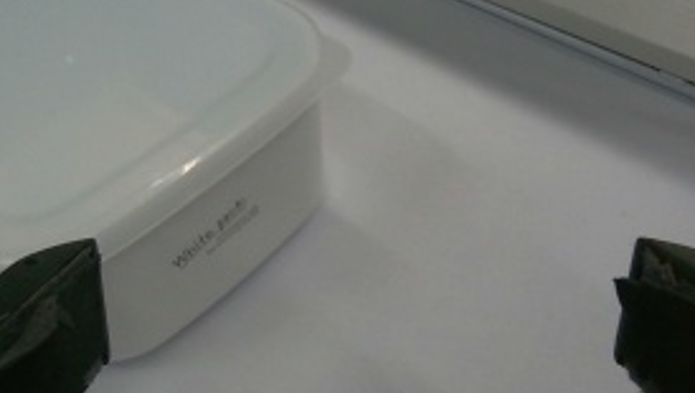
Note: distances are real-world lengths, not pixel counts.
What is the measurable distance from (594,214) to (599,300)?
0.034 meters

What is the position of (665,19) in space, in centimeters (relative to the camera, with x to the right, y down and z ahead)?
(12.9, -7.2, 23.6)

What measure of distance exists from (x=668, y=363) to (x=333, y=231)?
0.125 m

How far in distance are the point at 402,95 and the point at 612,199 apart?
9.1cm

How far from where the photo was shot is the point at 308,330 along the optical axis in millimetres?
170

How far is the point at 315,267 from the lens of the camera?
0.185 metres

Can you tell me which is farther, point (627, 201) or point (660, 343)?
point (627, 201)

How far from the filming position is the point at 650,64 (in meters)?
0.229

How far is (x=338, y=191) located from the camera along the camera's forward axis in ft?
0.674

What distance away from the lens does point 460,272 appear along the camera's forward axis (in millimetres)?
181

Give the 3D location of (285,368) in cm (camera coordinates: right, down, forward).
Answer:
(-1.9, 5.2, 16.2)

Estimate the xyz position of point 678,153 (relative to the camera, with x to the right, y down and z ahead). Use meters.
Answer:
(0.120, -0.015, 0.209)

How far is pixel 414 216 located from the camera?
7.72 inches

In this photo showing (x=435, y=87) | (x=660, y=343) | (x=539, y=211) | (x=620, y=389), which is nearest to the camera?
(x=660, y=343)

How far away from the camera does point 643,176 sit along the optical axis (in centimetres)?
20.3

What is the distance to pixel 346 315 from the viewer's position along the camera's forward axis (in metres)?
0.173

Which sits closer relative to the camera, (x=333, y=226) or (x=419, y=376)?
(x=419, y=376)

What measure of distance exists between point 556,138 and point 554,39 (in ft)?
0.192

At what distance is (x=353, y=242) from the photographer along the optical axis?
0.625 feet

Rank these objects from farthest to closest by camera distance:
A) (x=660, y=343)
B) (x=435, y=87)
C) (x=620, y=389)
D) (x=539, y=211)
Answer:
(x=435, y=87) → (x=539, y=211) → (x=620, y=389) → (x=660, y=343)

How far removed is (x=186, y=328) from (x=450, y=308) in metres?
0.084

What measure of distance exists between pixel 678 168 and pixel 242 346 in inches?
6.49

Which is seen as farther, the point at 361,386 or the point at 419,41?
the point at 419,41
